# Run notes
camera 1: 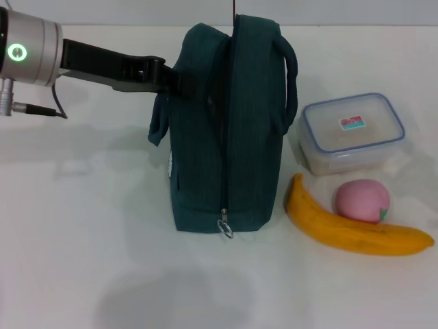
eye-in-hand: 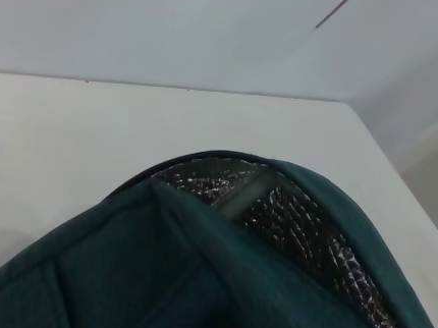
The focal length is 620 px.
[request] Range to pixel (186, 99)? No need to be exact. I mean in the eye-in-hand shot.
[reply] Approximately 0.60m
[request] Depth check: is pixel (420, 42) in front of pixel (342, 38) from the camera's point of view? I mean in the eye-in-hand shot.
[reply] No
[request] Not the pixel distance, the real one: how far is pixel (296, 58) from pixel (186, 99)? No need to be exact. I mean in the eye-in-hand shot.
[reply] Approximately 0.15m
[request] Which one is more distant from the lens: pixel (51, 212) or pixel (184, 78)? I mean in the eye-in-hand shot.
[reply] Pixel (184, 78)
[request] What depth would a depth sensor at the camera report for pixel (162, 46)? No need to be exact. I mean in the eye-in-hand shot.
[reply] Approximately 0.51m
